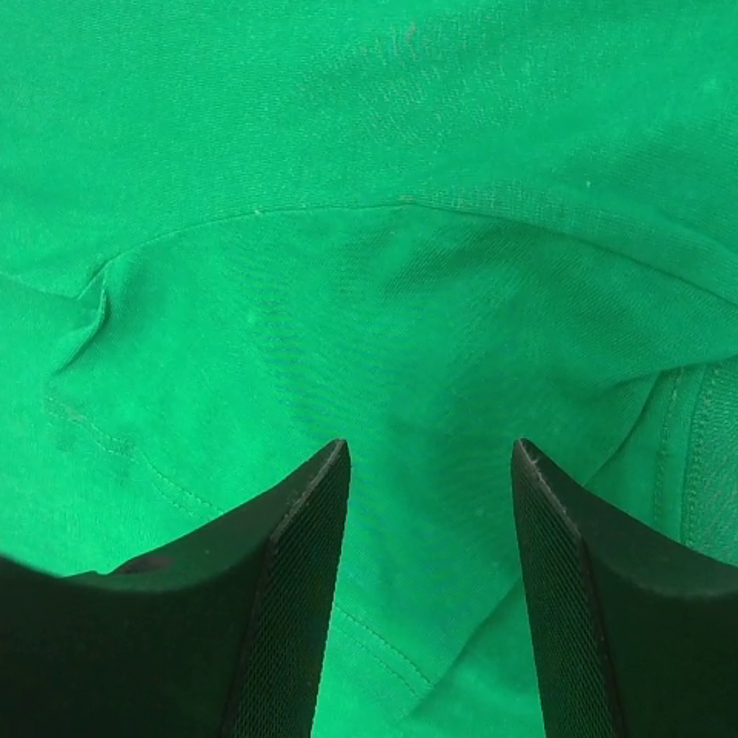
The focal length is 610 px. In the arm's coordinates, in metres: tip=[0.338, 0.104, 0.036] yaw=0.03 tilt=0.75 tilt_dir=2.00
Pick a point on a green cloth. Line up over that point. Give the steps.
Green cloth: at (428, 231)
Going straight down, the gripper lands at: (456, 430)
Gap right in the picture ≈ -0.007 m
Gap up in the picture ≈ 0.054 m
Picture right, in the arm's axes = (cos(yaw), sin(yaw)) = (cos(0.03), sin(0.03)) = (1.000, 0.030)
Picture up, in the arm's axes = (-sin(yaw), cos(yaw)) = (-0.030, 1.000)
Move = gap right * picture right + gap up * picture up = -0.007 * (1.000, 0.030) + 0.054 * (-0.030, 1.000) = (-0.009, 0.054) m
New position = tip + move = (0.338, 0.104) + (-0.009, 0.054) = (0.329, 0.158) m
Distance to move = sqrt((-0.009)^2 + 0.054^2) = 0.055 m
Already lined up (within 0.02 m)? 0.055 >= 0.02, so no
